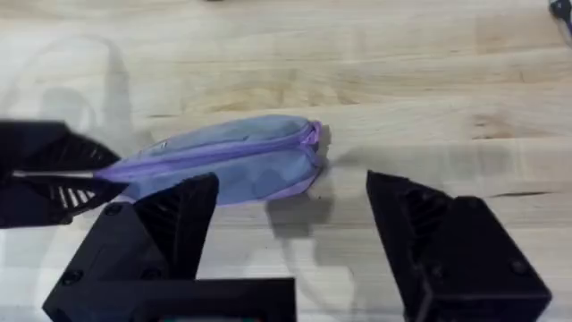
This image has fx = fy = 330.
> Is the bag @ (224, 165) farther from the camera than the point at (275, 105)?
Nope
